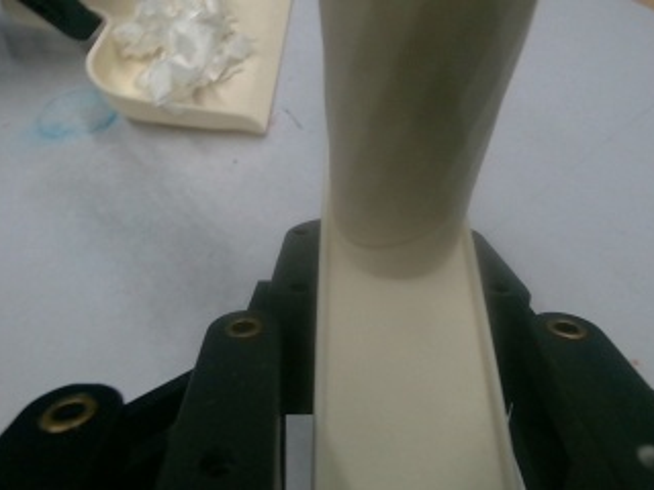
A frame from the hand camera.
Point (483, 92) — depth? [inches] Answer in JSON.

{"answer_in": 2.4}

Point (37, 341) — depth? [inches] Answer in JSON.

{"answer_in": 7.8}

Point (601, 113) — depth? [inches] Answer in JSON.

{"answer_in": 10.6}

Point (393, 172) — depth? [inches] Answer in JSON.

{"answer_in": 2.9}

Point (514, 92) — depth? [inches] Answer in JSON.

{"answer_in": 11.0}

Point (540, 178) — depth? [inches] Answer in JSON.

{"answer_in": 9.5}

